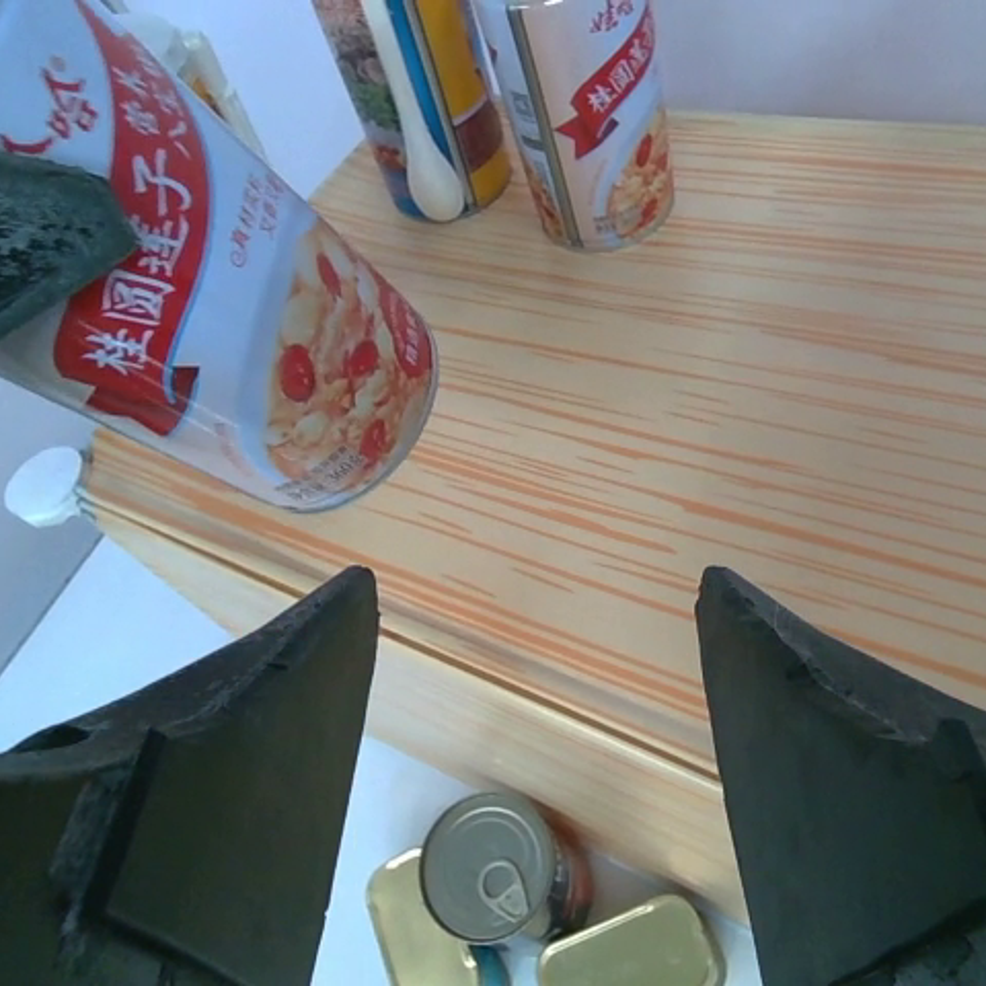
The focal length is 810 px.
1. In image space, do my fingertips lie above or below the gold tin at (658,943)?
Above
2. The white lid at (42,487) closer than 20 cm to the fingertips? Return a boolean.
False
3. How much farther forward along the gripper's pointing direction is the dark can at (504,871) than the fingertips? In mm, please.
27 mm
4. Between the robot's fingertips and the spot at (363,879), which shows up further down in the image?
The spot at (363,879)
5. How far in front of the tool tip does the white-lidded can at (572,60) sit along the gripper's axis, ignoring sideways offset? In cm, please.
22.6 cm
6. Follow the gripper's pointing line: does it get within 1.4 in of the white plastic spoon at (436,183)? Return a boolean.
False
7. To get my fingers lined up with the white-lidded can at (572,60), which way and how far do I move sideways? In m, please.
0.013 m right
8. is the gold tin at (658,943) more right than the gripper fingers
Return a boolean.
True
